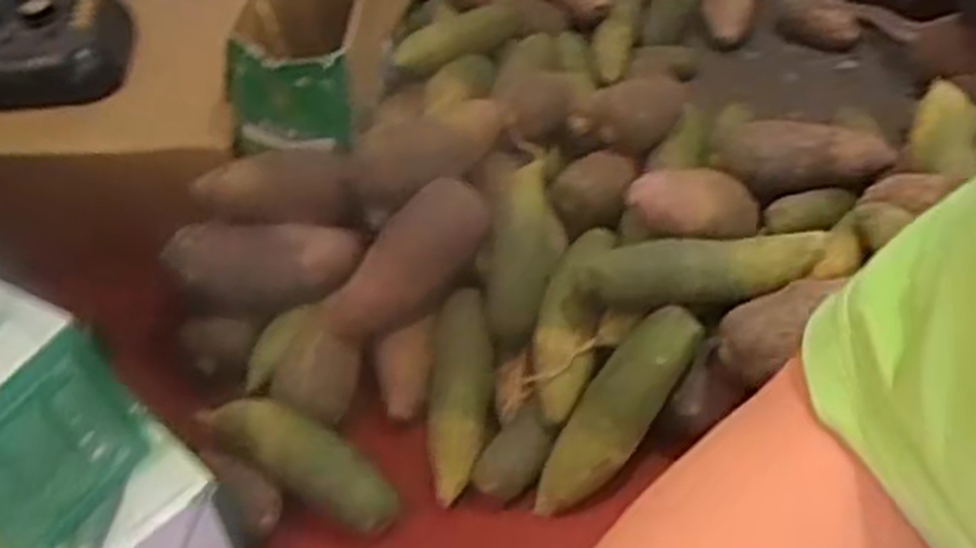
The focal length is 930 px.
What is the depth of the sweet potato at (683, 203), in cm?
83.4
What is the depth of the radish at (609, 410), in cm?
77.8
